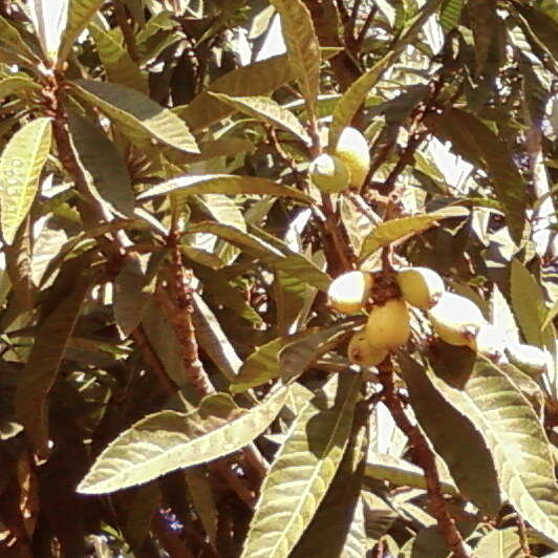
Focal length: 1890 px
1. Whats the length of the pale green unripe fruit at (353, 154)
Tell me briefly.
The longest visible dimension of the pale green unripe fruit at (353, 154) is 0.04 metres.
